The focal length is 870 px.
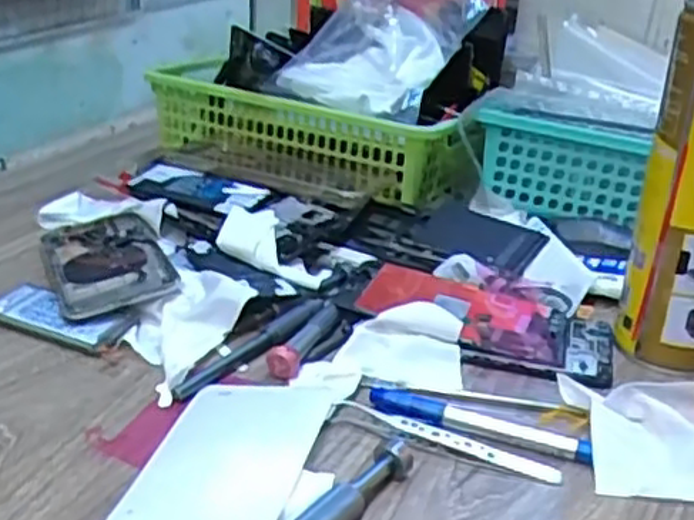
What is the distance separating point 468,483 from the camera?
406 millimetres

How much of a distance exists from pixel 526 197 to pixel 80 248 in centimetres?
32.1

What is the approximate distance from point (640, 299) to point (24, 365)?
34.5 centimetres

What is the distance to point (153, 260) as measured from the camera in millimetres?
559

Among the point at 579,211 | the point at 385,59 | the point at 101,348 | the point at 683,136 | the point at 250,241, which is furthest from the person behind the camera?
the point at 385,59

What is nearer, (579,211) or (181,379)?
(181,379)

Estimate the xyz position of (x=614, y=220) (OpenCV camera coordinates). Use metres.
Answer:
(0.187, -0.028, 0.612)

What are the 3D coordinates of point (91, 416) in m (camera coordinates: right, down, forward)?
(-0.129, 0.079, 0.439)

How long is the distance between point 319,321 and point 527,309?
13.1 centimetres

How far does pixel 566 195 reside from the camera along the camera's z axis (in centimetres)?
63.1

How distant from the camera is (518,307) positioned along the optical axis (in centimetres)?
54.1

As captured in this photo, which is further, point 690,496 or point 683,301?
point 683,301

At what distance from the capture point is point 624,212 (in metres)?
0.607

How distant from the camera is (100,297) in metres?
0.525

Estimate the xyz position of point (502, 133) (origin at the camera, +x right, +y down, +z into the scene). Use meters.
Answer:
(0.113, -0.092, 0.635)

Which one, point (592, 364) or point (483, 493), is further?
point (592, 364)

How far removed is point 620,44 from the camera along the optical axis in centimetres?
71.4

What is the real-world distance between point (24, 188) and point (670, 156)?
1.611 feet

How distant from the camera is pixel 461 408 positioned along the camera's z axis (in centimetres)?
44.0

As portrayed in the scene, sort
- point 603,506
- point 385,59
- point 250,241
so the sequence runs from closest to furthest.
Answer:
point 603,506
point 250,241
point 385,59

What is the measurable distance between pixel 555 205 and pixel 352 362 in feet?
0.776

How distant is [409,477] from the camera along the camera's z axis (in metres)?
0.406

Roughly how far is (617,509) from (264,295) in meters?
0.226
